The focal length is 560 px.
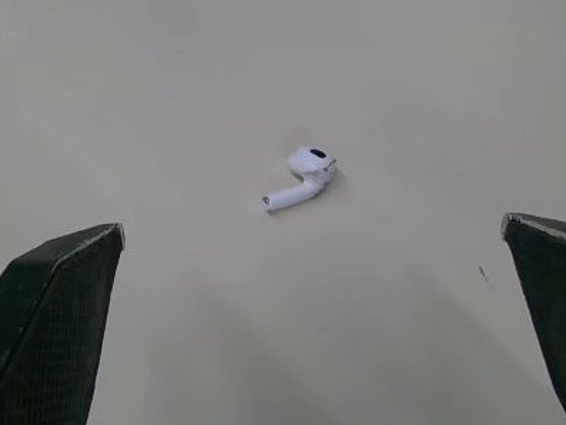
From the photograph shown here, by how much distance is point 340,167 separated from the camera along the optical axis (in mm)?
206

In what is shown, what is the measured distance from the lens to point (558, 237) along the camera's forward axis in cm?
8.5

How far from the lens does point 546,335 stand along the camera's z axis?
91mm

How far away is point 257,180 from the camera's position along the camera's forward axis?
203mm

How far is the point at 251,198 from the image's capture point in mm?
200

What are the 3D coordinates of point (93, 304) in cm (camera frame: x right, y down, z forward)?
(-3.0, 1.5, 8.8)

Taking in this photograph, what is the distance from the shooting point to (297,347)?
17.3 centimetres

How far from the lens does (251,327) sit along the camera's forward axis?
175 mm

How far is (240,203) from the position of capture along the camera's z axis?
199 millimetres

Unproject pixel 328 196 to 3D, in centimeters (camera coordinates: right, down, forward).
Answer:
(1.6, -0.6, 20.2)

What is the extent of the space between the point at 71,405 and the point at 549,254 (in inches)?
2.93

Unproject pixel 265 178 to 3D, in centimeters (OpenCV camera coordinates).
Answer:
(-0.6, -1.2, 20.3)

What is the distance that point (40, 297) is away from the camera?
0.221 feet
